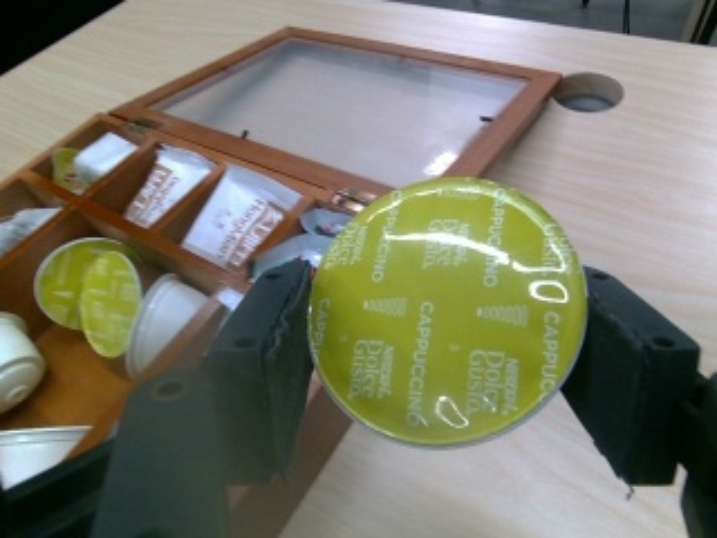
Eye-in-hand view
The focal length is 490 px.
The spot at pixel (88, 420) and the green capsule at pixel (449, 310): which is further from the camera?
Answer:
The spot at pixel (88, 420)
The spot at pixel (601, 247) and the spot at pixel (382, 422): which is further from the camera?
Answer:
The spot at pixel (601, 247)
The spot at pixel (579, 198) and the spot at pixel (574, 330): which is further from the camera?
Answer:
The spot at pixel (579, 198)
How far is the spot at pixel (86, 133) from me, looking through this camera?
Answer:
About 339 mm
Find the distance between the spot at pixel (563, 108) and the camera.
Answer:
About 334 mm
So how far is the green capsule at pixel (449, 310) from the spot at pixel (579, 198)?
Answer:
About 237 mm
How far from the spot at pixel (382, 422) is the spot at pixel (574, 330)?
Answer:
About 36 mm
